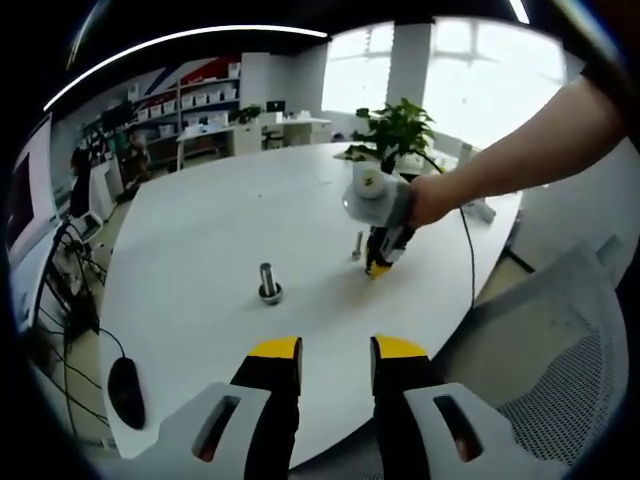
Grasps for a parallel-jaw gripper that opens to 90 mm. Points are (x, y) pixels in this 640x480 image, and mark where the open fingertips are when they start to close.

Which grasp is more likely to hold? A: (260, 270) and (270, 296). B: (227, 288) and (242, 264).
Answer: A

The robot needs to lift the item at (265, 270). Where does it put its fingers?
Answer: [[251, 274], [285, 291]]

